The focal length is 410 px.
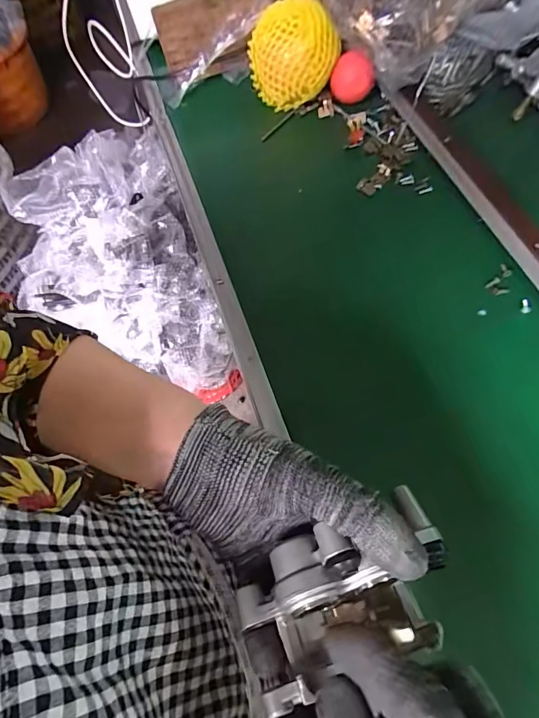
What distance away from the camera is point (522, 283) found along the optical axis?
0.375m

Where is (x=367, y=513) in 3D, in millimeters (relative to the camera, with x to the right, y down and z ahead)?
(42, 67, 179)

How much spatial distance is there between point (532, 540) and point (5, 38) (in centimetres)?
224.3

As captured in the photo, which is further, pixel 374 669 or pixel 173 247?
pixel 173 247

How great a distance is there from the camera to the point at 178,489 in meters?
0.209

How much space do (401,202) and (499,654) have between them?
394 mm

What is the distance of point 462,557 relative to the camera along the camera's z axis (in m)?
0.323

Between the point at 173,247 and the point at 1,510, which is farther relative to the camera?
the point at 173,247

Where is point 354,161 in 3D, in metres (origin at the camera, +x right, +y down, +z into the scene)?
(0.094, -0.221, 0.461)

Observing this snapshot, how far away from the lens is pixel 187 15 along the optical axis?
1.598 feet

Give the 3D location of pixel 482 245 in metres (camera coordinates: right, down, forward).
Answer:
(0.203, -0.109, 0.397)

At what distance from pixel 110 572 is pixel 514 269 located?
40.0cm

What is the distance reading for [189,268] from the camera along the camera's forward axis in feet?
2.463

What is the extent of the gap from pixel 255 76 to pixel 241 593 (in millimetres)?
533

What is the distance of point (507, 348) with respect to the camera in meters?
0.366

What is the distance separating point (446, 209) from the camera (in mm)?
420

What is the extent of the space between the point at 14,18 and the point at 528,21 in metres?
1.930

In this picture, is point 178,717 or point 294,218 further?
point 294,218

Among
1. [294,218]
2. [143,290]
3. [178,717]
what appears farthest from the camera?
[143,290]

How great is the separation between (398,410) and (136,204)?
56.2 cm

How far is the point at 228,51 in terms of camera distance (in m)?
0.501

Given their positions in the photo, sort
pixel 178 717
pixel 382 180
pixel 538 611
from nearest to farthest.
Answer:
pixel 178 717
pixel 538 611
pixel 382 180

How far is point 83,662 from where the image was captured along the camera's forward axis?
6.52 inches
